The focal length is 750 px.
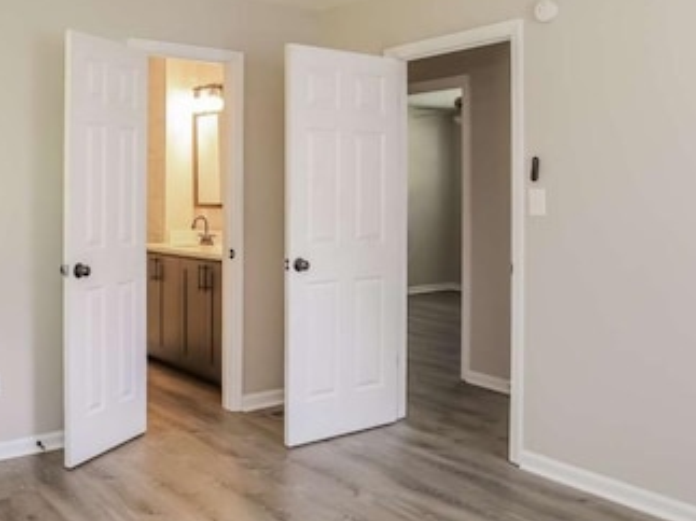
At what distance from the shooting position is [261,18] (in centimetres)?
437

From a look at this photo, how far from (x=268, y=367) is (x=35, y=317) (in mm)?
1527

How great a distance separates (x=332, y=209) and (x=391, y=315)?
73cm

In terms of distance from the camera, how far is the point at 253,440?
3900mm

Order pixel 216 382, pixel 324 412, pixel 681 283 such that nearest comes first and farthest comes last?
1. pixel 681 283
2. pixel 324 412
3. pixel 216 382

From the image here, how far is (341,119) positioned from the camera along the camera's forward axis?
157 inches

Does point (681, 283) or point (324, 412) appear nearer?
point (681, 283)

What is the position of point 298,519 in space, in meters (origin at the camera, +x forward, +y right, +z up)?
(2.95, -0.20, -1.02)

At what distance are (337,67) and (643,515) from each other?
8.13 ft

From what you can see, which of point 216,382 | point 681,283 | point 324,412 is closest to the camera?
point 681,283

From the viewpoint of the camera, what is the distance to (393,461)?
3697 millimetres

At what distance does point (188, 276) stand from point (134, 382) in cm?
128

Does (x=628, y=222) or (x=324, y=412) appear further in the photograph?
(x=324, y=412)

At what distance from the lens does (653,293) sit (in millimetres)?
3240

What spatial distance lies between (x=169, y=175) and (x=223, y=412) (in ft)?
7.23

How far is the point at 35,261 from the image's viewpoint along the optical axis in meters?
3.50

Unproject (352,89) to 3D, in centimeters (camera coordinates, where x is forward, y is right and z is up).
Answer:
(403, 1, 91)

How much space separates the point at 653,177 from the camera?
322 cm

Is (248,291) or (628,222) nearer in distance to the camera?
(628,222)

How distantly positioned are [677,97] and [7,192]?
9.53ft

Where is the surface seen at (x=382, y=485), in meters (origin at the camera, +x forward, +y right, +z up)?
(3.37, 0.14, -0.99)

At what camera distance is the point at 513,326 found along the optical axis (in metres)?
3.72

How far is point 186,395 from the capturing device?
4.69m
